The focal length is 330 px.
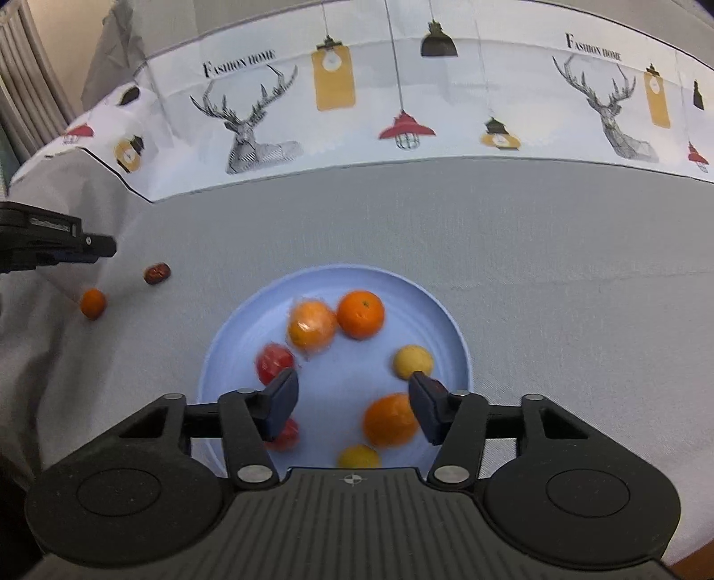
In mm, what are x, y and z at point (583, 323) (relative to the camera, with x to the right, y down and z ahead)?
(198, 20, 240)

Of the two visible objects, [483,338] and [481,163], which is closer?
[483,338]

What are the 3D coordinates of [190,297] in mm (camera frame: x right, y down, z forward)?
(-175, -2, 326)

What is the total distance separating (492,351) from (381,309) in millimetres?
94

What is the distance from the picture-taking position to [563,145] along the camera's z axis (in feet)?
1.28

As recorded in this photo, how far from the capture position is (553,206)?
325mm

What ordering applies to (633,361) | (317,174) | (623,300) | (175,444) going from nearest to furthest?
(175,444), (633,361), (623,300), (317,174)

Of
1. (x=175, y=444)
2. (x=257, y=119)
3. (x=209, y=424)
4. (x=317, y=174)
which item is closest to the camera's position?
(x=175, y=444)

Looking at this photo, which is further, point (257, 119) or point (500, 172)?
point (257, 119)

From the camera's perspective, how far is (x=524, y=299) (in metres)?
0.27

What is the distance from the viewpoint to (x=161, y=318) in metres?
0.31

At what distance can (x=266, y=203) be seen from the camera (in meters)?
0.40

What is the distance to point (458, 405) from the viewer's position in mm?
92

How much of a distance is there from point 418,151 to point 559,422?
0.41m

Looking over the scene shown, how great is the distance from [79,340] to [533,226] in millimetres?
550

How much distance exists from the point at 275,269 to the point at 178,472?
289mm

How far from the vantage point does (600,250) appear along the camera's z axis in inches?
11.00

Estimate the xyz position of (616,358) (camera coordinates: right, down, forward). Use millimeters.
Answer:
(221, 50, 214)

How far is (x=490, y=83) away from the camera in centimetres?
40.4

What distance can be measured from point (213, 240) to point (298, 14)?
1.279ft

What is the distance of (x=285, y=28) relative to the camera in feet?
1.31

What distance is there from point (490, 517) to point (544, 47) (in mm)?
617

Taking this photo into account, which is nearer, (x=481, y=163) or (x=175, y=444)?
(x=175, y=444)
